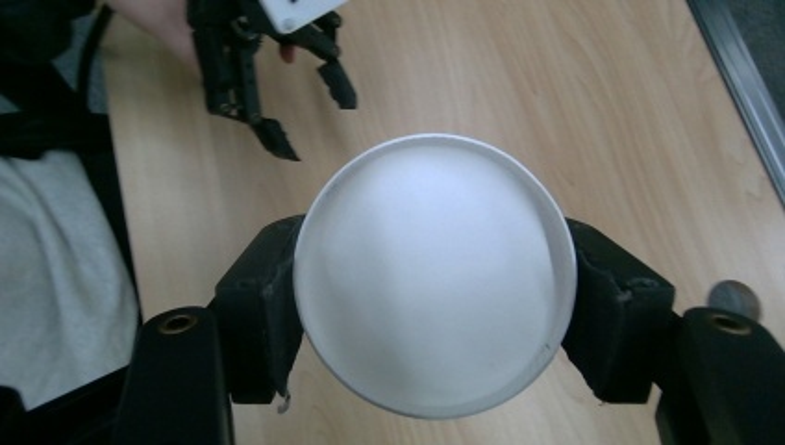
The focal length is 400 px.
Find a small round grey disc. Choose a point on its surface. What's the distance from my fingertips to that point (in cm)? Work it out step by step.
Where the fingertips would meet: pixel (423, 245), depth ≈ 11.2 cm
Small round grey disc: pixel (735, 299), depth ≈ 36.6 cm
Forward = object depth − fingertip depth = 36.6 − 11.2 = 25.4 cm
Right of the fingertips ≈ 30.6 cm
Down from the fingertips ≈ 6.4 cm
Distance = √(forward² + right² + down²) = √(25.4² + 30.6² + 6.4²) = 40.3 cm
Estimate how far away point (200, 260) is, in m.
0.36
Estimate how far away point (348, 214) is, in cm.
8.2
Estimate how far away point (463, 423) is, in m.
0.34
